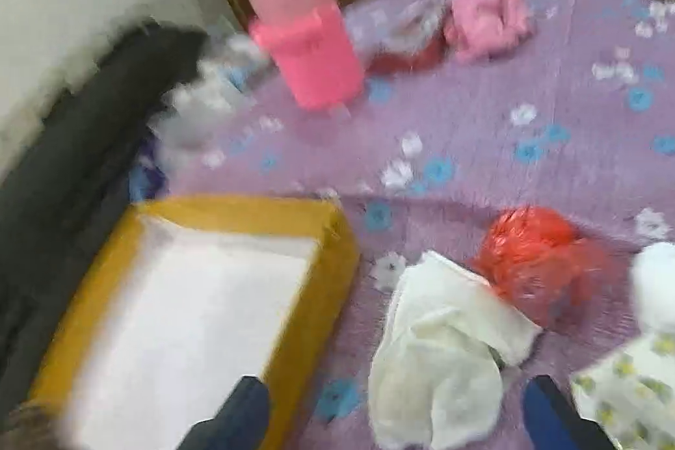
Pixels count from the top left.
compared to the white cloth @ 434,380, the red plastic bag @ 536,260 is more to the right in this shot.
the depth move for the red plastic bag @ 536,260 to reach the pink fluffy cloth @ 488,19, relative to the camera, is farther
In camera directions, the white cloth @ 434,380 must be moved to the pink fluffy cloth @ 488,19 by 0.077 metres right, 0.297 metres up and 0.168 metres forward.
